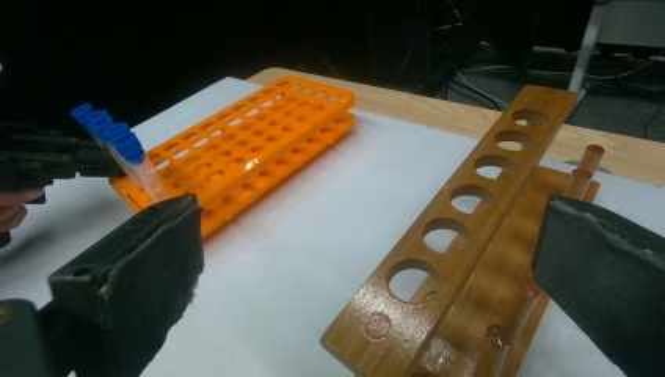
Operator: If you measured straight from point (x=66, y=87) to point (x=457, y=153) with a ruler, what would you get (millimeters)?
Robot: 1004 mm
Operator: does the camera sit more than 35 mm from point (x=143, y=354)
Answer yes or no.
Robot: Yes.
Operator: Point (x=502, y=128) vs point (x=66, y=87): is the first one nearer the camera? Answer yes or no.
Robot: Yes.
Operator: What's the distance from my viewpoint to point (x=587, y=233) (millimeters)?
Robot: I'd say 70 mm.
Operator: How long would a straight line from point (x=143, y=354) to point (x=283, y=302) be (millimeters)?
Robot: It's about 192 mm.
